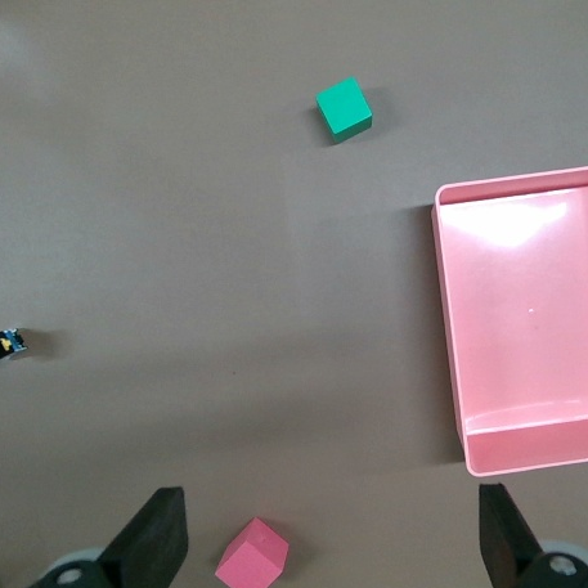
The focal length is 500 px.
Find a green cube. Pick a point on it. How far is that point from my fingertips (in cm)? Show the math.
Where the fingertips would meet: pixel (333, 492), depth ≈ 16.4 cm
Green cube: pixel (344, 106), depth ≈ 56.4 cm
Ahead = object depth - fingertip depth = 56.4 - 16.4 = 40.0 cm
Right of the fingertips ≈ -1.4 cm
Down from the fingertips ≈ -29.3 cm
Total distance = √(ahead² + right² + down²) = √(40.0² + (-1.4)² + (-29.3)²) = 49.6 cm
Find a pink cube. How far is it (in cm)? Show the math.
Pixel: (252, 562)
Edges: (231, 542), (274, 579)
Apparent size = √((274 - 231)² + (579 - 542)²) = 57 px
True size ≈ 7.0 cm
Distance from the camera = focal length × true size / apparent size = 500 × 7.0 / 57 = 61.4 cm
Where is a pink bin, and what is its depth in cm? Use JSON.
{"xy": [552, 260], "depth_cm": 63.0}
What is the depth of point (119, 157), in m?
0.616
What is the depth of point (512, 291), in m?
0.633
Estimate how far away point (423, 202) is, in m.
0.624
